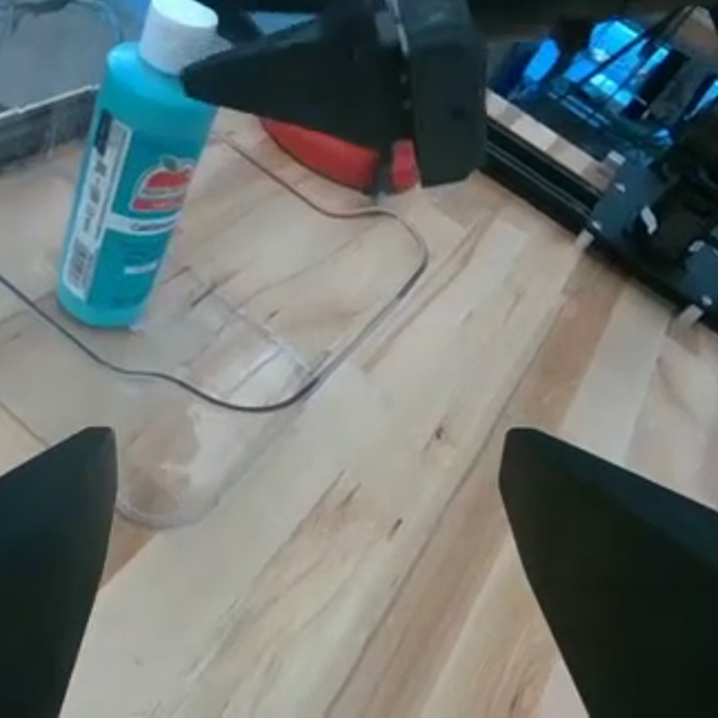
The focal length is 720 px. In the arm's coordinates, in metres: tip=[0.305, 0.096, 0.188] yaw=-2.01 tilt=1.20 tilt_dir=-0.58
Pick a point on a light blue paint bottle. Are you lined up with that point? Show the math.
Light blue paint bottle: pixel (127, 172)
Spot straight below the gripper: below the picture
Gap right in the picture: about -0.039 m
Gap up in the picture: about 0.203 m
Picture right, in the arm's axes = (cos(yaw), sin(yaw)) = (cos(-2.01), sin(-2.01)) = (-0.425, -0.905)
Picture up, in the arm's axes = (-sin(yaw), cos(yaw)) = (0.905, -0.425)
Move = gap right * picture right + gap up * picture up = -0.039 * (-0.425, -0.905) + 0.203 * (0.905, -0.425) = (0.200, -0.051) m
Goal = tip + move = (0.305, 0.096) + (0.200, -0.051) = (0.505, 0.045) m
Length of the move = sqrt(0.200^2 + (-0.051)^2) = 0.206 m
Lined up (within 0.02 m)? 0.206 >= 0.02, so no
